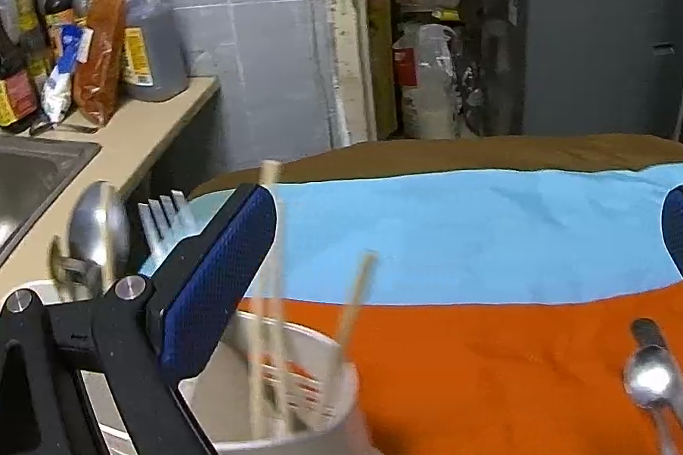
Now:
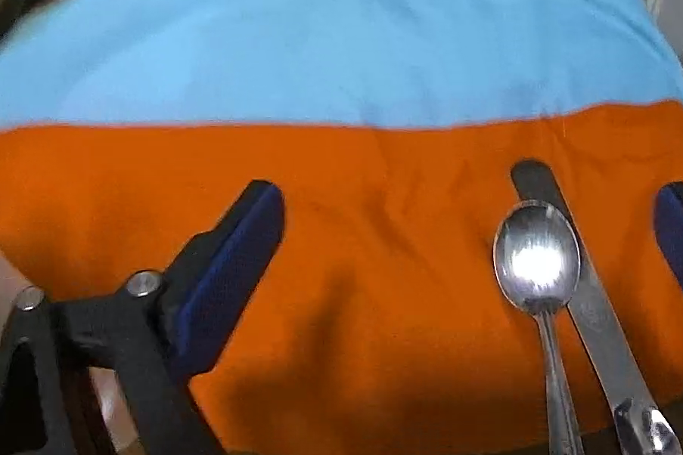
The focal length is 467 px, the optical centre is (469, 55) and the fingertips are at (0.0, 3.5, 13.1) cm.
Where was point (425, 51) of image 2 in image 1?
[568, 249]
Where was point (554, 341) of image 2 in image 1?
[664, 423]
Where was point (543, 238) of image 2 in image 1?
[654, 365]
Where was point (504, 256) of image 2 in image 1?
[632, 378]
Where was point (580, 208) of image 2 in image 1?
[677, 348]
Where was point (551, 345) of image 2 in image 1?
[662, 426]
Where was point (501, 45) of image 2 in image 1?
[619, 242]
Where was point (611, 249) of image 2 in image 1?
out of view
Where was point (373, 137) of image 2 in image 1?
[541, 311]
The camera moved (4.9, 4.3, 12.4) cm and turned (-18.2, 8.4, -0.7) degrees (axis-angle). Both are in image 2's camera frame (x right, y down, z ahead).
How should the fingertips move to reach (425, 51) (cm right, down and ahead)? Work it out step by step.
Match in image 1: (568, 249)
Lens distortion: too large to triangulate
Depth ≈ 26.5 cm
Right of the camera = (x − centre x) × depth / focal length = (425 − 469) × 26.5 / 467 = -2.5 cm
Down from the camera = (y − centre y) × depth / focal length = (51 − 55) × 26.5 / 467 = -0.2 cm
Offset = (right, down, depth) − fingertips = (-2.5, -0.2, 26.5) − (0.0, 3.5, 13.1) = (-2.5, -3.7, 13.4) cm
Would the fingertips close on that exact spot? no
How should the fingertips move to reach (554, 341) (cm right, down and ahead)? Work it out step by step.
Match in image 1: (664, 423)
Lens distortion: too large to triangulate
Depth ≈ 14.6 cm
Right of the camera ≈ 3.1 cm
Down from the camera ≈ 10.5 cm
Offset = (right, down, depth) − fingertips = (3.1, 10.5, 14.6) − (0.0, 3.5, 13.1) = (3.1, 7.0, 1.5) cm
Would the fingertips close on that exact spot? no
